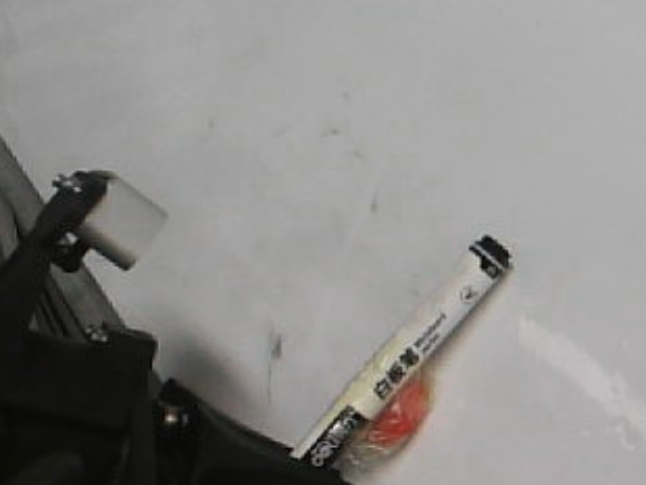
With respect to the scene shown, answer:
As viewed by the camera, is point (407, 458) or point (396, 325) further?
point (396, 325)

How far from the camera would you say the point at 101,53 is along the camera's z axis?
632 millimetres

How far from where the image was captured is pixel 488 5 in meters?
0.420

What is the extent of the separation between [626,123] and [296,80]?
18.8cm

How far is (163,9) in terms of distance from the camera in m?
0.600

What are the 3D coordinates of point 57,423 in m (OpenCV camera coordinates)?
(-0.077, 0.053, 0.311)

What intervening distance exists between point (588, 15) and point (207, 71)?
0.764 ft

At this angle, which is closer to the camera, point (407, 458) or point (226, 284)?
point (407, 458)

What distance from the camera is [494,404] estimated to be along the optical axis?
352 millimetres

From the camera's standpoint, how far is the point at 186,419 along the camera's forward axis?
0.337 metres

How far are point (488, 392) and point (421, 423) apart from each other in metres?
0.030

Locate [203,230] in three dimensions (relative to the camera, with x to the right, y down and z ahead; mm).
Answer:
(-58, -6, 504)

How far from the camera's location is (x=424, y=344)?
366 mm

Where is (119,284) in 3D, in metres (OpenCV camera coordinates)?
(-0.104, 0.021, 0.538)

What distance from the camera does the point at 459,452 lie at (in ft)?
1.166

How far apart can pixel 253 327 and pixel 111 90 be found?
0.217m

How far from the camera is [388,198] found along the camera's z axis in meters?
0.424

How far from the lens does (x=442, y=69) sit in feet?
1.399

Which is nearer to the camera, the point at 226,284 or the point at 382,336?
the point at 382,336

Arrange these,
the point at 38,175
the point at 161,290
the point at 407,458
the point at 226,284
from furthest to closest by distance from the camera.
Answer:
the point at 38,175
the point at 161,290
the point at 226,284
the point at 407,458

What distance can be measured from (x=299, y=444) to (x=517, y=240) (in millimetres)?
110

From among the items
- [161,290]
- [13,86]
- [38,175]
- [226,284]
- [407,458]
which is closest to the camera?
[407,458]

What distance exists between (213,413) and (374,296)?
93 mm
